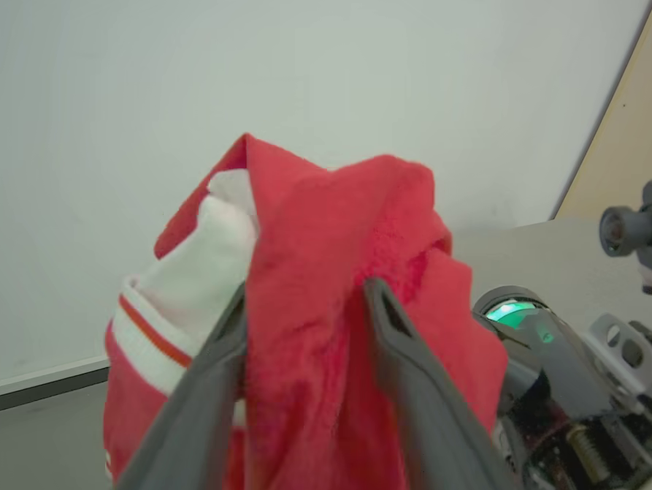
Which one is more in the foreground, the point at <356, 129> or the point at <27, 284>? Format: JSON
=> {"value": "point at <27, 284>"}
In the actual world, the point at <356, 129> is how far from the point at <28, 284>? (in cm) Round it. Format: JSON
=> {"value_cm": 70}
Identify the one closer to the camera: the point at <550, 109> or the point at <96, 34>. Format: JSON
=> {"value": "point at <96, 34>"}
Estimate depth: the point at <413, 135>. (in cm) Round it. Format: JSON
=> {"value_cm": 93}
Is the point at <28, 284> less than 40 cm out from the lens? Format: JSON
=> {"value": false}
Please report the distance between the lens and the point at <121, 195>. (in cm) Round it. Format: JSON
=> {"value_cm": 57}
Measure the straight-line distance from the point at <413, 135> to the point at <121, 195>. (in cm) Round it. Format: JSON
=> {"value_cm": 70}
